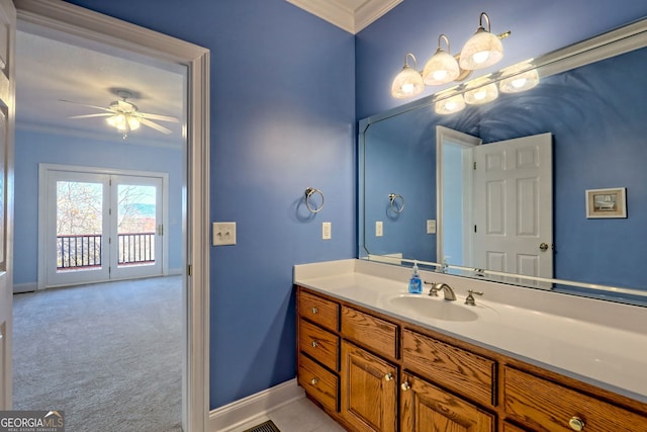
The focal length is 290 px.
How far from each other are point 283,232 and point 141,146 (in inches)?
196

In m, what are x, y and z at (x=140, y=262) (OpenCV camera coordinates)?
(-3.57, 0.91, 5.61)

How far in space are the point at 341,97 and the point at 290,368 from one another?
1939mm

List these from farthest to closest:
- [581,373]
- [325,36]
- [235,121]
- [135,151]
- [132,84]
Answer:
[135,151] → [132,84] → [325,36] → [235,121] → [581,373]

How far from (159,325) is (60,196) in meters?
3.33

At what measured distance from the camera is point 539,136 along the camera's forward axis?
4.34 feet

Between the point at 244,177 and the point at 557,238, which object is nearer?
the point at 557,238

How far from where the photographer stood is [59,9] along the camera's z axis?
120cm

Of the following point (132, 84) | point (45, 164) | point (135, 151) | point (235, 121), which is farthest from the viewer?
point (135, 151)

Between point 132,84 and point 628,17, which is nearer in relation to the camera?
point 628,17

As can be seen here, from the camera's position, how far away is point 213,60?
161cm

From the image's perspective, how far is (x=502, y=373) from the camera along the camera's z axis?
922 mm

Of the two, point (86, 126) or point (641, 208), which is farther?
point (86, 126)

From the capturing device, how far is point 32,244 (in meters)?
4.52

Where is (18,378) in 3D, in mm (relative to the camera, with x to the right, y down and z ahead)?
(-2198, 1174, 2080)

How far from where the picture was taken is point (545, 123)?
1300 millimetres

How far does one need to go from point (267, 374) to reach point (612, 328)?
67.0 inches

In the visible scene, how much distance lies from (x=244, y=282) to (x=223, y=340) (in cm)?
33

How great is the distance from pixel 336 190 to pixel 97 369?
231 centimetres

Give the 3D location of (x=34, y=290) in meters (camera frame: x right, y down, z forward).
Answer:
(-4.50, 1.17, 4.50)

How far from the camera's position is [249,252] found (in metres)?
1.73

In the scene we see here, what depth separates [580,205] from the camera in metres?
1.20

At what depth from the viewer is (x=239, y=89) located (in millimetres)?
1698
